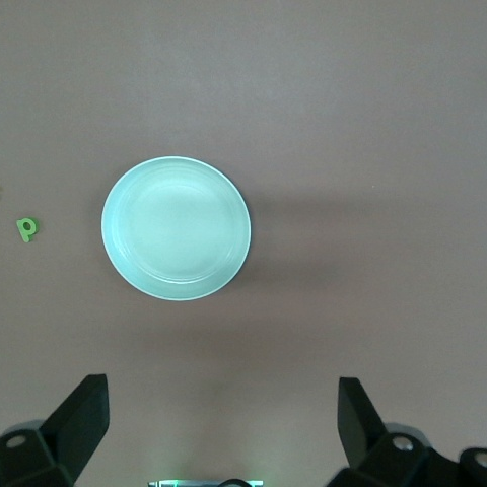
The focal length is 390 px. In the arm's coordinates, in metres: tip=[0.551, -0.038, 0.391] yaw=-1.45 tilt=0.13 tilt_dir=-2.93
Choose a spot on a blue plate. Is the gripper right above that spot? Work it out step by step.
Blue plate: pixel (175, 217)
Where the gripper would land: (238, 221)
Error right in the picture: about -0.088 m
Error up in the picture: about 0.005 m
Picture right, in the arm's axes = (cos(yaw), sin(yaw)) = (cos(-1.45), sin(-1.45)) = (0.121, -0.993)
Picture up, in the arm's axes = (-sin(yaw), cos(yaw)) = (0.993, 0.121)
Move = error right * picture right + error up * picture up = -0.088 * (0.121, -0.993) + 0.005 * (0.993, 0.121) = (-0.006, 0.088) m
New position = tip + move = (0.551, -0.038) + (-0.006, 0.088) = (0.545, 0.050) m
Distance to move = sqrt((-0.006)^2 + 0.088^2) = 0.088 m
Lined up (within 0.02 m)? 0.088 >= 0.02, so no
